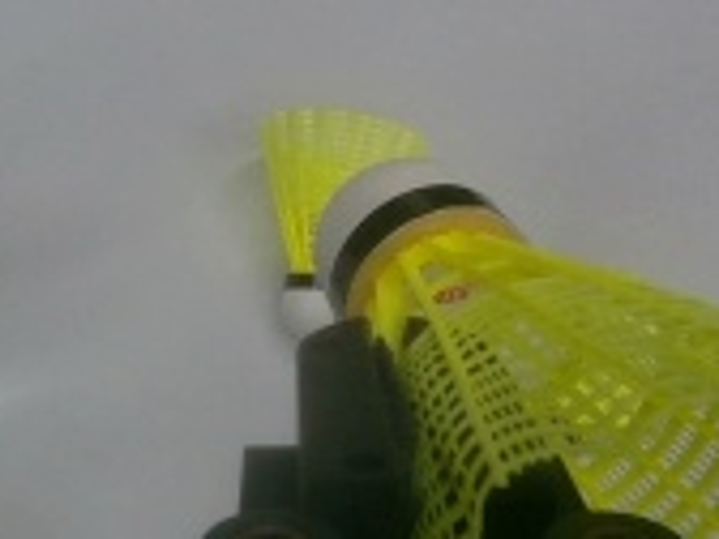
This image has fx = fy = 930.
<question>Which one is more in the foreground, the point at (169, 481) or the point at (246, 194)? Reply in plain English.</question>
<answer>I'd say the point at (169, 481).</answer>
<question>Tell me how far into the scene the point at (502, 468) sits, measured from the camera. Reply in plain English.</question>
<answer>The camera is 8.4 centimeters from the point at (502, 468).</answer>
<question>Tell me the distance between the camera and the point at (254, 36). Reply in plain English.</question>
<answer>Looks like 40.1 centimeters.</answer>
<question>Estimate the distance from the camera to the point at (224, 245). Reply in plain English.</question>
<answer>About 35.8 centimeters.</answer>
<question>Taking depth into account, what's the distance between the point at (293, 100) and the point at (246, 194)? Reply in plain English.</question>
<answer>~5.1 centimeters</answer>
